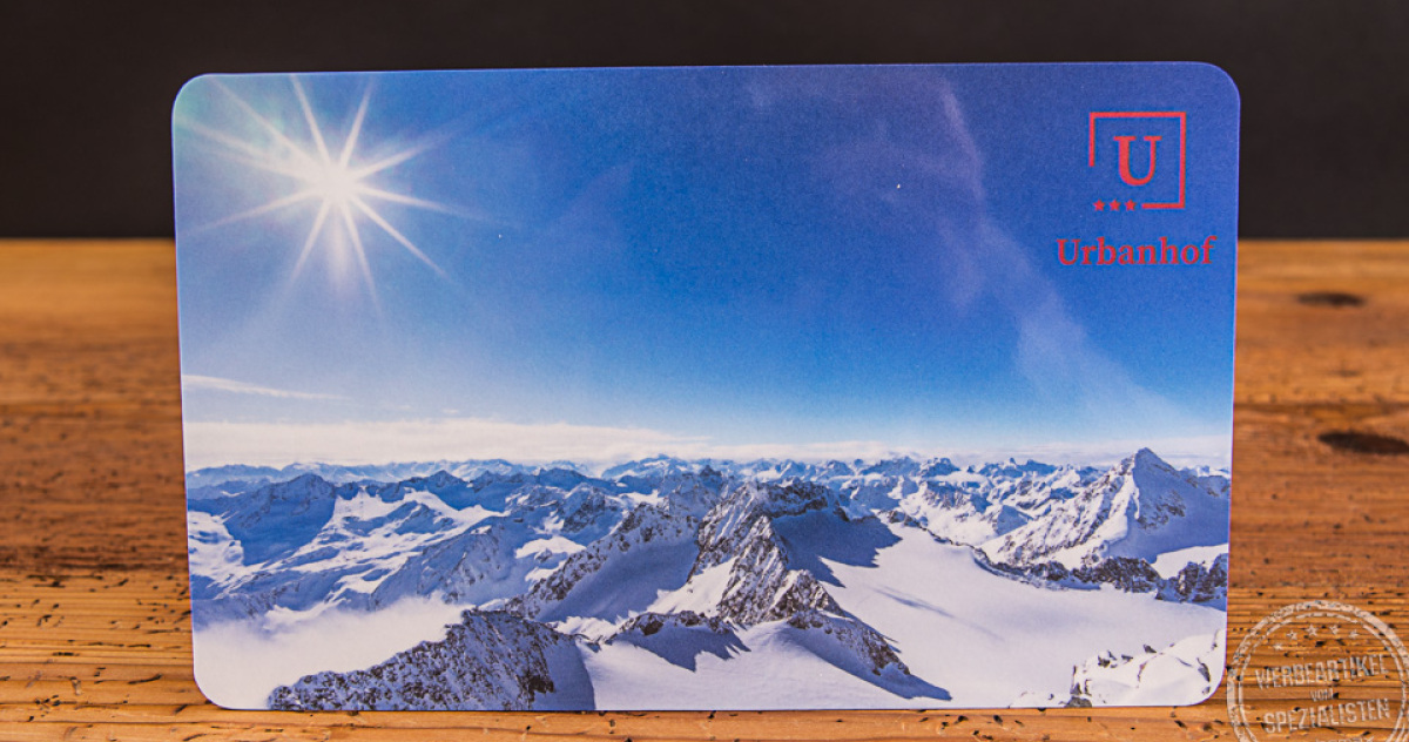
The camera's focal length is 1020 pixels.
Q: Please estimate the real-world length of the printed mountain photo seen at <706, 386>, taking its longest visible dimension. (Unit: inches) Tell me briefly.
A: Roughly 3.4 inches at its longest.
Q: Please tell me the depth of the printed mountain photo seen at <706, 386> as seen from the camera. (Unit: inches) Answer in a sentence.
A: The camera is 3.3 inches from the printed mountain photo seen at <706, 386>.
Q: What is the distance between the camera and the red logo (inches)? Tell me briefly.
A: About 3.2 inches.
